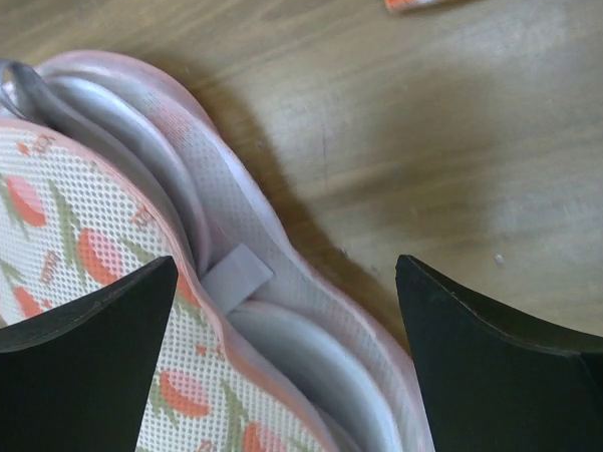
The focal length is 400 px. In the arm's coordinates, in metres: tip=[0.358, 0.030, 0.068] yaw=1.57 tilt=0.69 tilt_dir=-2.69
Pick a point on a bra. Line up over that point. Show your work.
Bra: at (108, 173)
Where the gripper would land: (323, 226)
Offset right in the image ≈ -0.074 m
Offset up in the image ≈ 0.032 m
Image right, in the arm's axes = (cos(yaw), sin(yaw)) = (cos(1.57), sin(1.57)) = (0.001, 1.000)
Image up, in the arm's axes = (-sin(yaw), cos(yaw)) = (-1.000, 0.001)
Move = offset right * image right + offset up * image up = -0.074 * (0.001, 1.000) + 0.032 * (-1.000, 0.001) = (-0.032, -0.074) m
New position = tip + move = (0.358, 0.030) + (-0.032, -0.074) = (0.326, -0.044) m
Distance to move = sqrt((-0.032)^2 + (-0.074)^2) = 0.081 m
Already lined up (within 0.02 m)? 0.081 >= 0.02, so no
